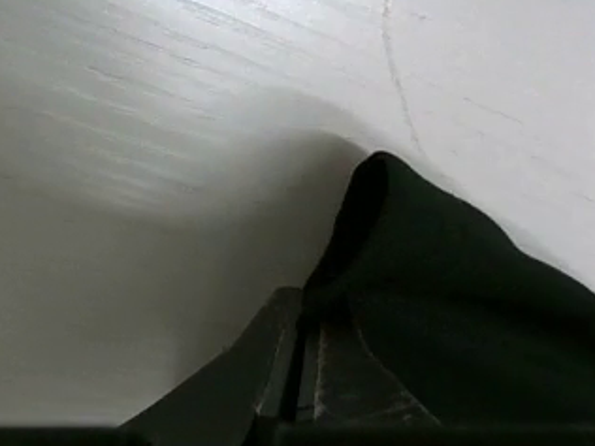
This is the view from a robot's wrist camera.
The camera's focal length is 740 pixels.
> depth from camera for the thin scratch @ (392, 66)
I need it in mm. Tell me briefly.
Around 161 millimeters.
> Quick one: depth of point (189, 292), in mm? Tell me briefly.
Approximately 165 millimeters.
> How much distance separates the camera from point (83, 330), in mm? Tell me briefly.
Approximately 160 millimeters.
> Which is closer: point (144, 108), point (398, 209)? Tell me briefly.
Going with point (144, 108).
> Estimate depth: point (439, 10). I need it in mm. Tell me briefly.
I'd estimate 160 millimeters.
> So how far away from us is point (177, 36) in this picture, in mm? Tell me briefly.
About 143 millimeters from the camera.
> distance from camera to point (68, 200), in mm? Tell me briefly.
Roughly 148 millimeters.
